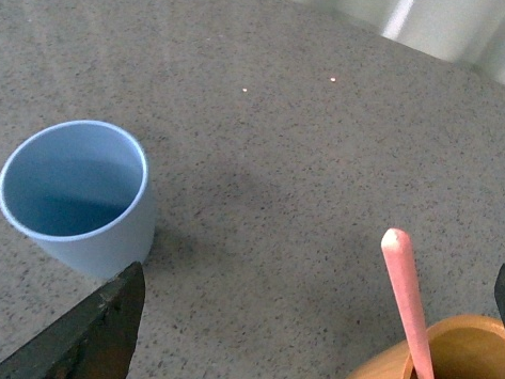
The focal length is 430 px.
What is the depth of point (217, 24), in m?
0.463
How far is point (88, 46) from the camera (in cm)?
42.5
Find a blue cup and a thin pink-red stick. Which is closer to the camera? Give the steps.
Blue cup: pixel (74, 189), depth: about 28.1 cm
Thin pink-red stick: pixel (396, 243), depth: about 12.7 cm
Comparison: 12.7 < 28.1
Closer: thin pink-red stick
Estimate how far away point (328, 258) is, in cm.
33.5
